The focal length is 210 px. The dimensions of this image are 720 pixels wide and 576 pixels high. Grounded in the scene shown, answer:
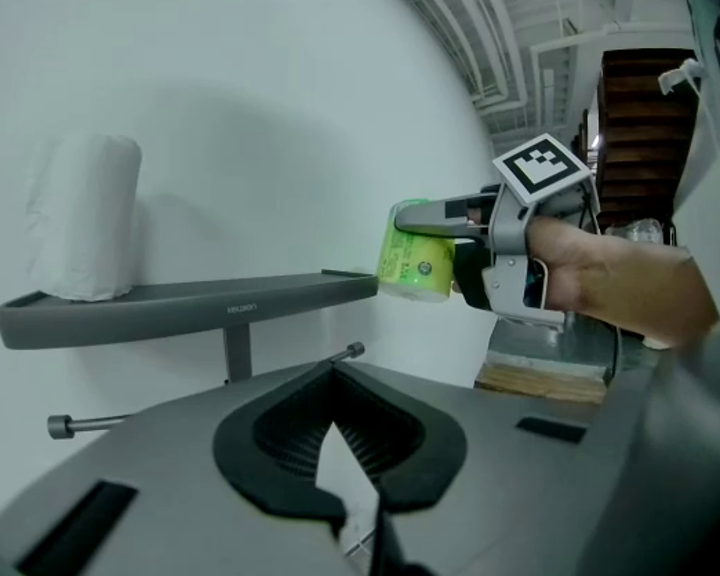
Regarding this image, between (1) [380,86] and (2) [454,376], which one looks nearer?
(1) [380,86]

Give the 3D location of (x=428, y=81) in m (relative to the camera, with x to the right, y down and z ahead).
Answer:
(0.276, -0.728, 0.534)

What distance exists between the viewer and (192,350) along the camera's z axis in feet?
0.530

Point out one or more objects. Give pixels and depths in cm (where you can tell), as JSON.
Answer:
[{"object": "bare metal holder rod", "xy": [64, 426]}, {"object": "dark wall shelf", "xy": [182, 305], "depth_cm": 8.7}, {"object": "old white roll", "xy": [86, 219]}]

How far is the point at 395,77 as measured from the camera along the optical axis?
37.1 cm

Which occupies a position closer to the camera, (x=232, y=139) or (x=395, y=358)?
(x=232, y=139)

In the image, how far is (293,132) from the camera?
20.9cm

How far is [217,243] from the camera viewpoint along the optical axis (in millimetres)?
170

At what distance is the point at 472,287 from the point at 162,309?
28.6cm

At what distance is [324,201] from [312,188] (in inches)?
1.03

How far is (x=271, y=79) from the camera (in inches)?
6.65

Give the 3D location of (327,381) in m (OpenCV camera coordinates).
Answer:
(-0.016, 0.048, 0.102)

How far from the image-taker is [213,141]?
0.474 ft

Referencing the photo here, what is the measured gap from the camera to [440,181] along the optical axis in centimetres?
56.8

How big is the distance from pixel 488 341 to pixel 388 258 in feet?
5.944

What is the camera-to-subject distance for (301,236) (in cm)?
24.3

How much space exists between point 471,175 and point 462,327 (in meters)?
0.715

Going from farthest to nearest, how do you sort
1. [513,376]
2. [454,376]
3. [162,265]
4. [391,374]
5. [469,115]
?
[513,376] → [469,115] → [454,376] → [162,265] → [391,374]
